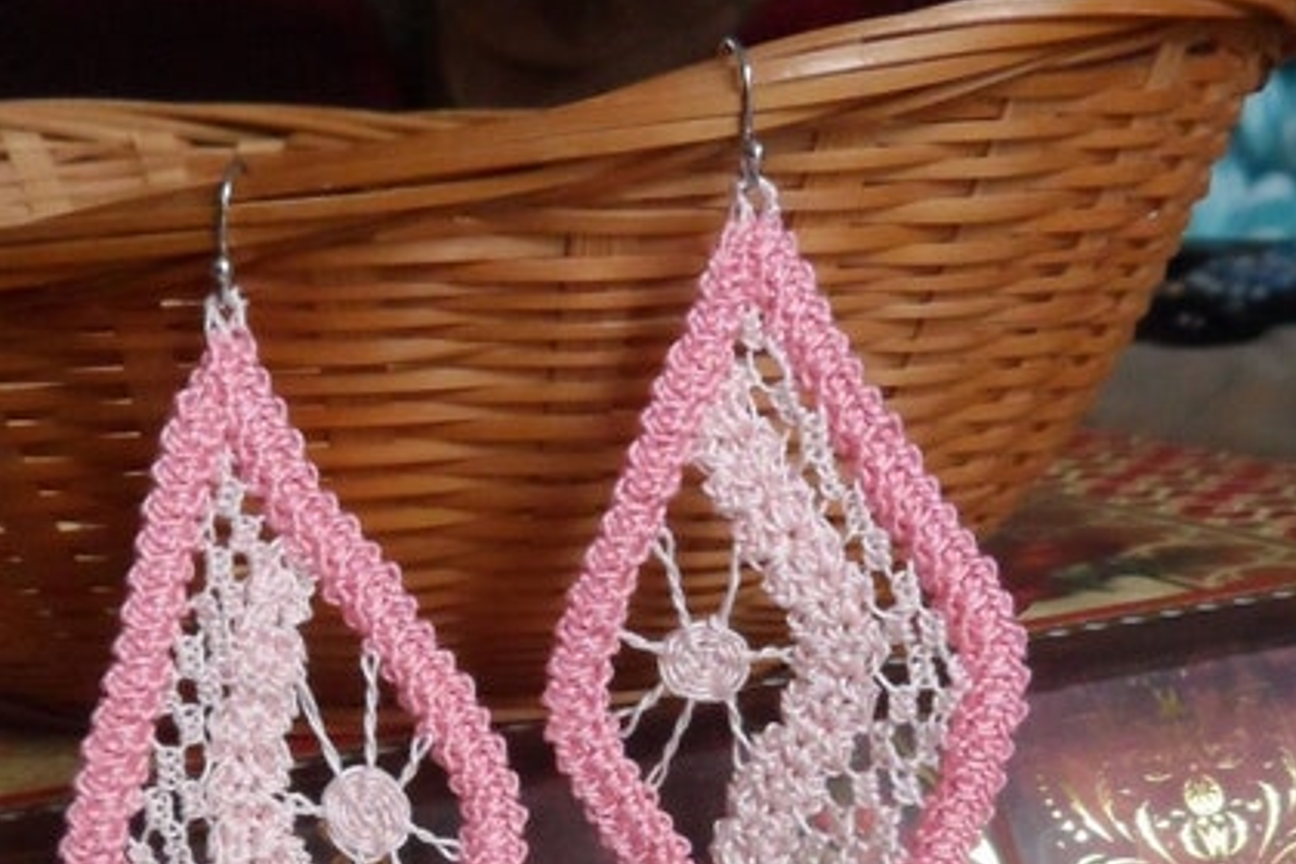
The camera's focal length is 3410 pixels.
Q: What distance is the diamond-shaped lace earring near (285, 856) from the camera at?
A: about 272 millimeters
